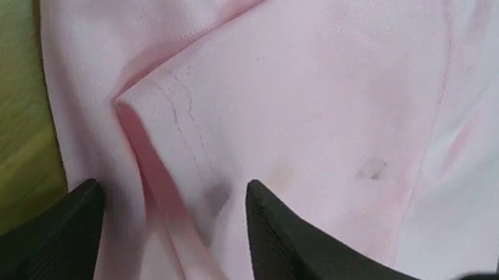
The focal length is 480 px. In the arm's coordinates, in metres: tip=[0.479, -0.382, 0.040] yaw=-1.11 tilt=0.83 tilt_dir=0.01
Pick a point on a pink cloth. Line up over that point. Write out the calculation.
Pink cloth: at (225, 55)
Where the gripper would land: (171, 188)
Error right in the picture ≈ 0.018 m
Error up in the picture ≈ 0.040 m
Picture right, in the arm's axes = (cos(yaw), sin(yaw)) = (cos(-1.11), sin(-1.11)) = (0.445, -0.896)
Picture up, in the arm's axes = (-sin(yaw), cos(yaw)) = (0.896, 0.445)
Move = error right * picture right + error up * picture up = 0.018 * (0.445, -0.896) + 0.040 * (0.896, 0.445) = (0.044, 0.002) m
Goal = tip + move = (0.479, -0.382) + (0.044, 0.002) = (0.523, -0.380) m
Distance to move = sqrt(0.044^2 + 0.002^2) = 0.044 m
Lined up already (within 0.02 m)? 0.044 >= 0.02, so no
